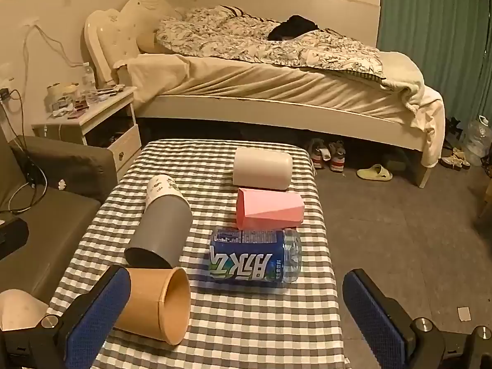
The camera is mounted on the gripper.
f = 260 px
Would the blue bottle at (241, 255) make it through a 1.2 in-wide passage?
(a) Yes (b) No
Answer: (b)
Please tell me the depth of the tan cup at (156, 311) as seen from the camera.
(a) 4 in (b) 8 in
Answer: (b)
How far apart, point to point, are the tan cup at (156, 311) and the blue bottle at (241, 255)?
(a) 5 in (b) 2 in
Answer: (a)
The length of the blue bottle at (241, 255) is what?
(a) 3 in (b) 4 in
Answer: (b)
The blue bottle at (241, 255) — depth?
(a) 33 in (b) 11 in (c) 23 in (d) 16 in
Answer: (b)
